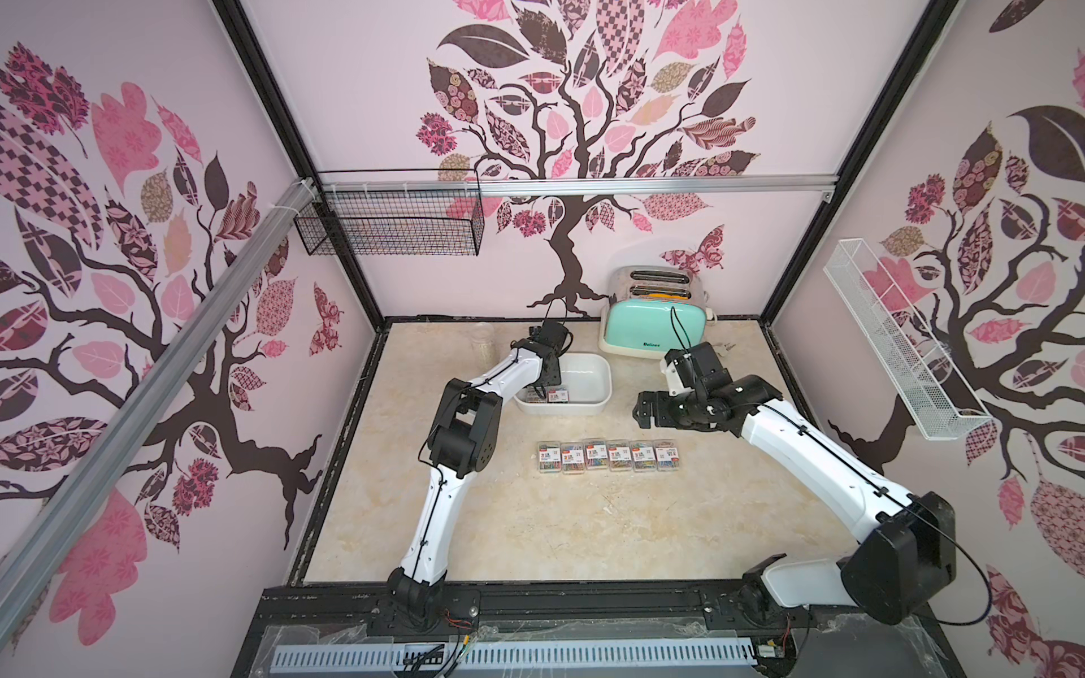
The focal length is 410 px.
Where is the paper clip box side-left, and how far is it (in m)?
(573, 453), 0.930 m
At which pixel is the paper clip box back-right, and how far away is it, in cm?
(620, 452), 93.2 cm
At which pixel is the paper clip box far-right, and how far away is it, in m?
(595, 451), 0.935 m
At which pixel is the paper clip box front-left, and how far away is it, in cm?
(549, 453), 93.0 cm
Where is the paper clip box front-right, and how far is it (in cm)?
(667, 459), 92.8 cm
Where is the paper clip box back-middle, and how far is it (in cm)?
(644, 451), 93.2 cm
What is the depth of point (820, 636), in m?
0.722
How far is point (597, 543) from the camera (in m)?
0.833
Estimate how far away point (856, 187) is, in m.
0.923
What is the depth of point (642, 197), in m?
0.992
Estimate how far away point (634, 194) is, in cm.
98.6
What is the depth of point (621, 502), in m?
0.884
